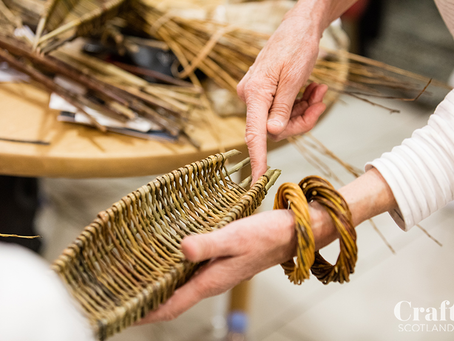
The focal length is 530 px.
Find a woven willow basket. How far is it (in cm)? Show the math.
Location: (152, 241)
Edges: (79, 301), (246, 163)
Span in pixels = √((246 - 79)² + (301 - 163)²) = 217 px
Actual span ≈ 19.0 cm
Depth = focal length · actual span / span in pixels = 530 · 19.0 / 217 = 46.4 cm
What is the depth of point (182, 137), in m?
0.679
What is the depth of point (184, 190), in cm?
50.4
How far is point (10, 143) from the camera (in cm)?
63.1
